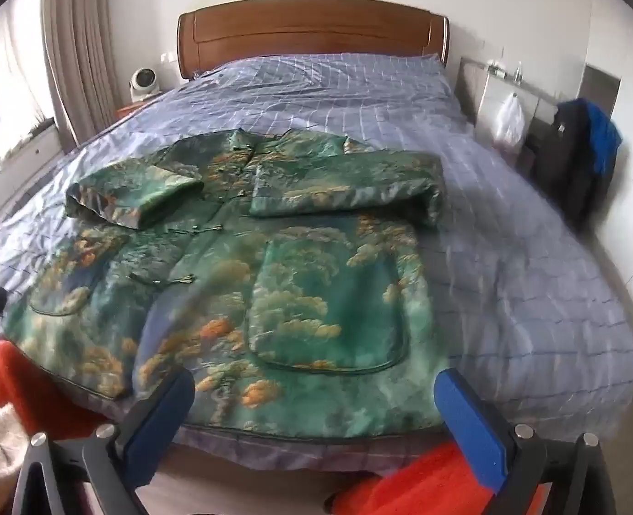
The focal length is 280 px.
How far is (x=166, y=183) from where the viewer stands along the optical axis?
40.7 cm

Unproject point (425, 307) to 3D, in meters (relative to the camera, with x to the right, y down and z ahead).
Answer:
(0.107, 0.047, 0.260)

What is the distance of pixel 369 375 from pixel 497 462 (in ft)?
0.56

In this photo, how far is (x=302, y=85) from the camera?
47.45 inches

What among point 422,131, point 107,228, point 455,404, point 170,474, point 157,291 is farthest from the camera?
point 422,131

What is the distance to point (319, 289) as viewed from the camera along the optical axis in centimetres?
26.7

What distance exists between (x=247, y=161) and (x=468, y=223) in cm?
42.8

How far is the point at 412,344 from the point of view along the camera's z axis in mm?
235

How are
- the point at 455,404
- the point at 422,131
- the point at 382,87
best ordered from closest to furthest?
the point at 455,404, the point at 422,131, the point at 382,87

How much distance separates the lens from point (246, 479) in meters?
0.57

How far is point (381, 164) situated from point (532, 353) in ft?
1.16

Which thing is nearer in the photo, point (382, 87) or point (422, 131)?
point (422, 131)

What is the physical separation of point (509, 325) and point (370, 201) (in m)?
0.25

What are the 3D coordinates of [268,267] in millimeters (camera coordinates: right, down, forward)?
(-48, 10, 282)

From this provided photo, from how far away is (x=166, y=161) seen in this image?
486 millimetres

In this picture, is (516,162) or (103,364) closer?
(103,364)

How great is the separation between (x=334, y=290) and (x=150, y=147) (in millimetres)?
639

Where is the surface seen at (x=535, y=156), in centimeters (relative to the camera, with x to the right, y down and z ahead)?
(146.2, -73.4, 140.1)

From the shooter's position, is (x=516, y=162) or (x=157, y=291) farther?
(x=516, y=162)

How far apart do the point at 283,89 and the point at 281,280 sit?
118.3cm

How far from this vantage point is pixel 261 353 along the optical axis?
8.80 inches

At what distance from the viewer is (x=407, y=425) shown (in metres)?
0.18

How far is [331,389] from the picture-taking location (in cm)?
20.9
